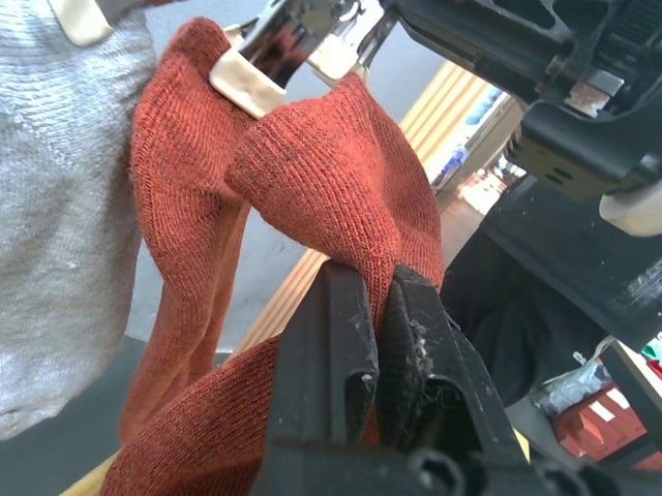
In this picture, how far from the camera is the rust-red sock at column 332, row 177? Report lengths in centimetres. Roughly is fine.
About 8 centimetres.
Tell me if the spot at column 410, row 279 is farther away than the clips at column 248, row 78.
No.
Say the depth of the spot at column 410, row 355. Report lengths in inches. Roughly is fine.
Maybe 3 inches.
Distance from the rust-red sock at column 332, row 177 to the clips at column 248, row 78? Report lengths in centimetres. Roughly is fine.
I get 7 centimetres.
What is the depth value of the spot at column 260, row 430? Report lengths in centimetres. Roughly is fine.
Depth: 9 centimetres.
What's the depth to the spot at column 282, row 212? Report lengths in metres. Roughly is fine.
That's 0.09 metres.
